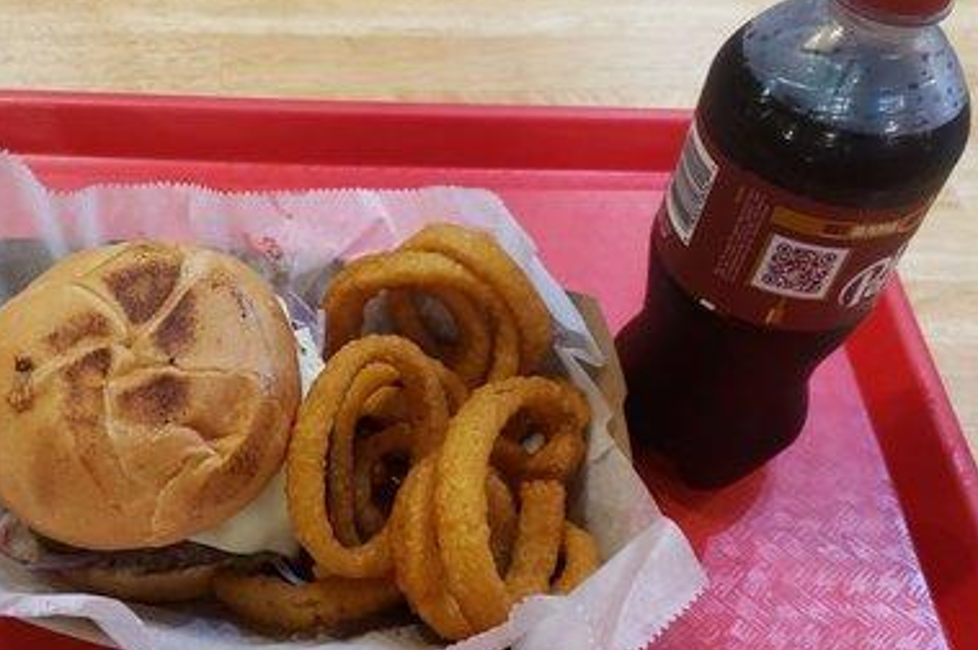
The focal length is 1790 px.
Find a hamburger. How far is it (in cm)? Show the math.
Position in the image: (135, 419)
Edges: (117, 597), (153, 243)
Apparent size = sqrt((153 - 117)^2 + (597 - 243)^2) = 356 px
Real size: about 11.1 cm
Depth = focal length * real size / apparent size = 1790 * 11.1 / 356 = 55.8 cm
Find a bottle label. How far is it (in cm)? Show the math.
Position in the image: (775, 246)
Edges: (659, 212), (888, 277)
Apparent size = sqrt((888 - 659)^2 + (277 - 212)^2) = 238 px
Real size: about 7.2 cm
Depth = focal length * real size / apparent size = 1790 * 7.2 / 238 = 54.2 cm
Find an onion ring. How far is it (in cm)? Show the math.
Position in the image: (470, 499)
Edges: (481, 628), (517, 377)
Apparent size = sqrt((517 - 481)^2 + (628 - 377)^2) = 254 px
Real size: about 7.8 cm
Depth = focal length * real size / apparent size = 1790 * 7.8 / 254 = 55.0 cm
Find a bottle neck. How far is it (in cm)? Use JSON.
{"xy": [873, 14], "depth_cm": 50.5}
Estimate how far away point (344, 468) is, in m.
0.582
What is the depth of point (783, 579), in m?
0.623
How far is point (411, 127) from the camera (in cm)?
75.1
